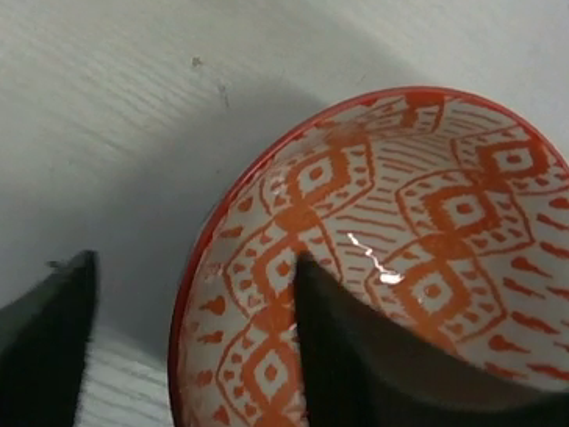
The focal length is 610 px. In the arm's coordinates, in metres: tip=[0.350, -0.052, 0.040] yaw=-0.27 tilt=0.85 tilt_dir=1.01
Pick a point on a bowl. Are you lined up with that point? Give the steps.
Bowl: pixel (447, 215)
Where the gripper would land if lowered straight down: (161, 278)
Offset right in the picture ≈ 0.081 m
Offset up in the picture ≈ 0.018 m
Picture right, in the arm's axes = (cos(yaw), sin(yaw)) = (cos(-0.27), sin(-0.27)) = (0.964, -0.267)
Picture up, in the arm's axes = (-sin(yaw), cos(yaw)) = (0.267, 0.964)
Move = offset right · picture right + offset up · picture up = 0.081 · (0.964, -0.267) + 0.018 · (0.267, 0.964) = (0.083, -0.004) m
New position = tip + move = (0.350, -0.052) + (0.083, -0.004) = (0.433, -0.056) m
Length of the move = √(0.083² + (-0.004)²) = 0.083 m
Lined up (within 0.02 m)? 0.083 ≥ 0.02, so no
